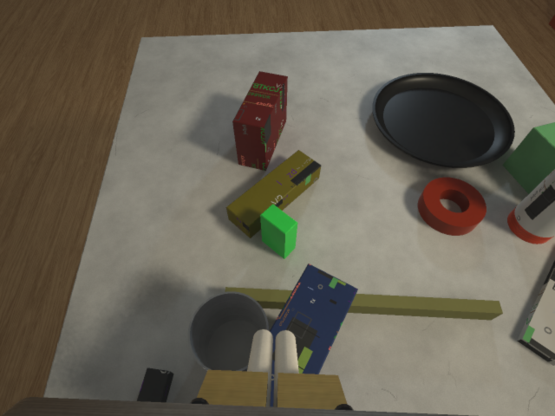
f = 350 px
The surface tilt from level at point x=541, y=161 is 90 deg.
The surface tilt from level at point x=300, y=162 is 0 deg.
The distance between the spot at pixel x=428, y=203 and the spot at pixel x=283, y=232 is 17.6 cm.
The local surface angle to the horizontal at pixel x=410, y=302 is 0 deg.
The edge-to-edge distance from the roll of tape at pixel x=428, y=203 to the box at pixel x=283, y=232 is 15.1 cm.
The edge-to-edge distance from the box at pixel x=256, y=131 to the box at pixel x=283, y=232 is 8.7 cm.
